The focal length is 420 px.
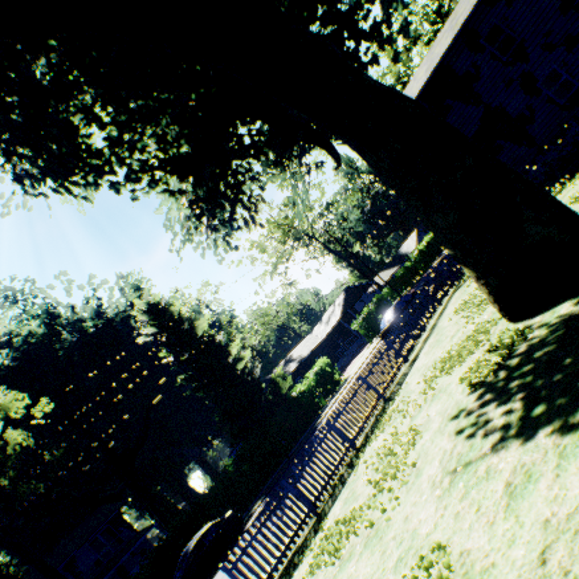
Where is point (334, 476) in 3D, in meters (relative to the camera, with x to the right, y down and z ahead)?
(1.38, 5.56, 12.08)

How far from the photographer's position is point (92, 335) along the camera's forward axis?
47.7 metres

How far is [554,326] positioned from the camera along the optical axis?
6870 millimetres

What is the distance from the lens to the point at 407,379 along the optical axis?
14021 millimetres

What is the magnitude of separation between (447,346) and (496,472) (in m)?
7.92

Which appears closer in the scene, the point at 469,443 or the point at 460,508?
the point at 460,508

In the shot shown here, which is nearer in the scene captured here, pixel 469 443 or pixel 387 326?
pixel 469 443

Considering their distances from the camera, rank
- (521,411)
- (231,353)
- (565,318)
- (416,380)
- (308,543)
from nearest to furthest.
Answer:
1. (521,411)
2. (565,318)
3. (308,543)
4. (416,380)
5. (231,353)

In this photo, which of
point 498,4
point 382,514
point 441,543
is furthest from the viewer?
point 498,4

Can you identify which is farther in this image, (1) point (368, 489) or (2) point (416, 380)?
(2) point (416, 380)

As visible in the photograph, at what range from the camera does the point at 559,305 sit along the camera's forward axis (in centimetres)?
737

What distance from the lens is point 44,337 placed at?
164 ft

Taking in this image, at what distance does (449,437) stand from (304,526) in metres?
5.68

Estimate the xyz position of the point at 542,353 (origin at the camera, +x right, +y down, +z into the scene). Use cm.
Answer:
(410, 105, 649)

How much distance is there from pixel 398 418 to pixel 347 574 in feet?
17.2

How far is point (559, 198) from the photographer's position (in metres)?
14.9

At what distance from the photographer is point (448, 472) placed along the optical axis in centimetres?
619

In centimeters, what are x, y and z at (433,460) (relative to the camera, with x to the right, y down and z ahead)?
(253, 299, 701)

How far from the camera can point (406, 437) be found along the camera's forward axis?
9183 millimetres

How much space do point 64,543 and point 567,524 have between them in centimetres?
4900

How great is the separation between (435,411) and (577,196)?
8416 mm

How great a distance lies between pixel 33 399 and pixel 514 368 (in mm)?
47942

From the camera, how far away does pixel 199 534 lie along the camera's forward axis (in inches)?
784
